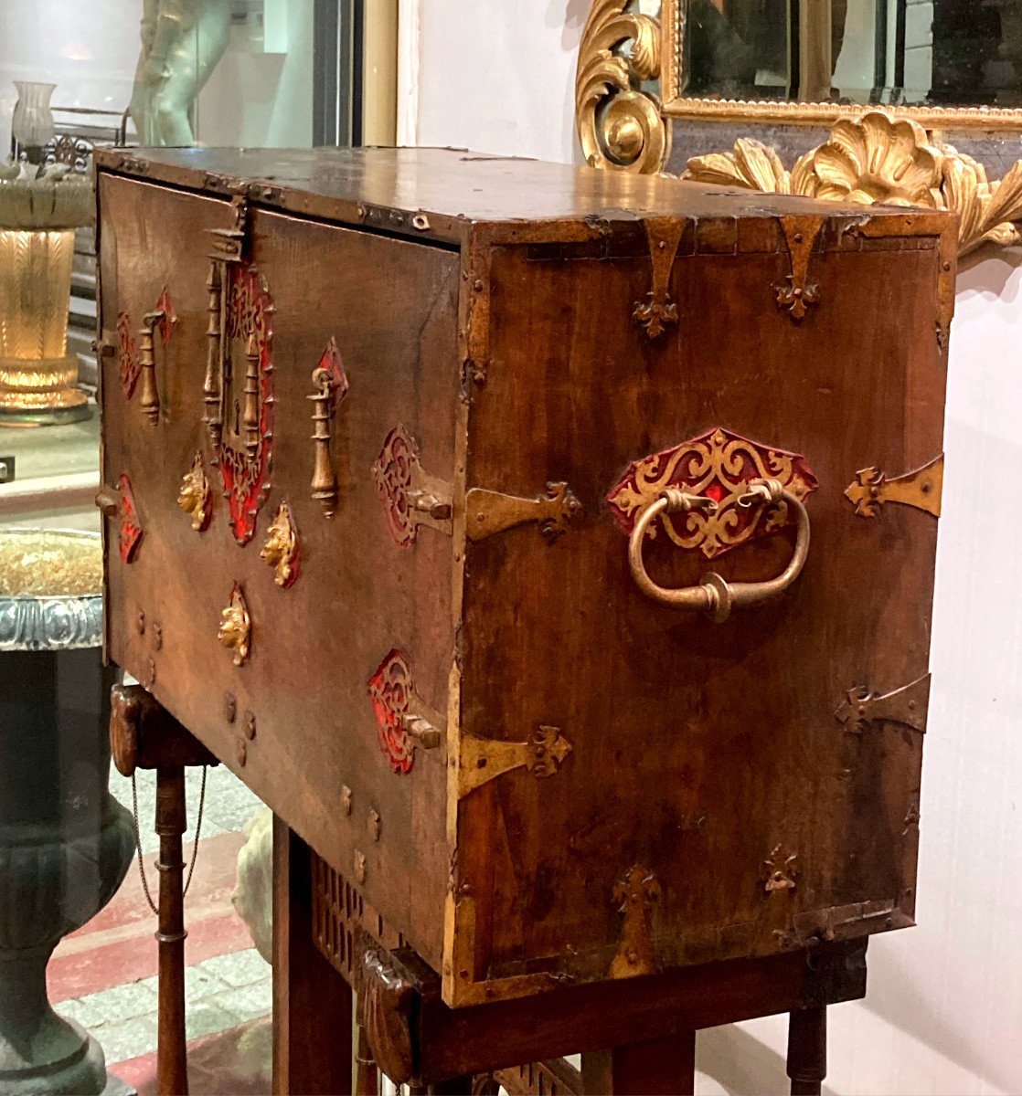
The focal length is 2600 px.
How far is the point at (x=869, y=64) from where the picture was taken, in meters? ~2.940 m
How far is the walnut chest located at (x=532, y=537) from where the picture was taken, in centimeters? ~217.8 cm
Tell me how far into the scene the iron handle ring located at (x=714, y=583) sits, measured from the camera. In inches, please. ~88.2 in
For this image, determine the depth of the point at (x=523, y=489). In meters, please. ~2.166 m
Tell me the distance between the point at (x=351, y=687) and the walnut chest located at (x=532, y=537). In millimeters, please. ~332 mm
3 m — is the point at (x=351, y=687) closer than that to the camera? yes
